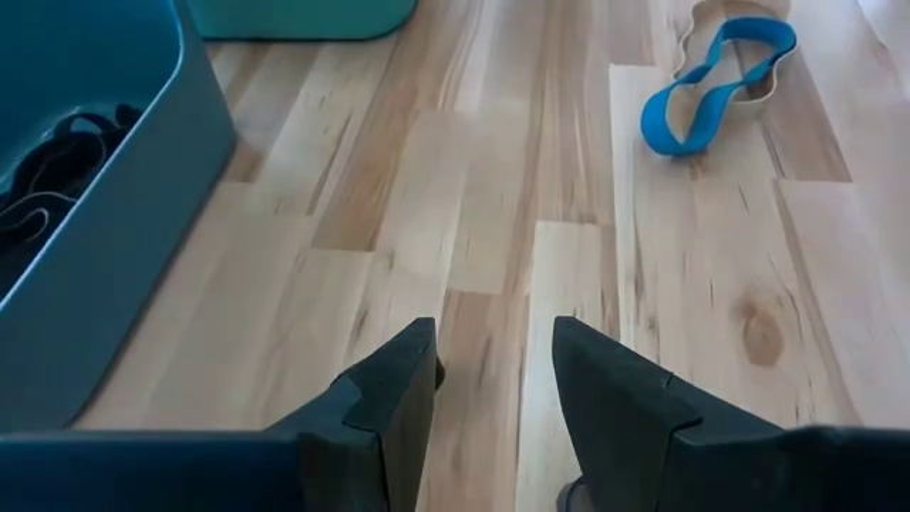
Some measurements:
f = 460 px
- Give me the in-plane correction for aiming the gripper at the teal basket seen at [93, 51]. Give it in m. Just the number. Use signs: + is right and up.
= (-0.255, 0.082)
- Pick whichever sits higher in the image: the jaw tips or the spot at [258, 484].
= the jaw tips
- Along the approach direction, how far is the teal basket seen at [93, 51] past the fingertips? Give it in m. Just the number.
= 0.236
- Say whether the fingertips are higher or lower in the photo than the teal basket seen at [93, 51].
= lower
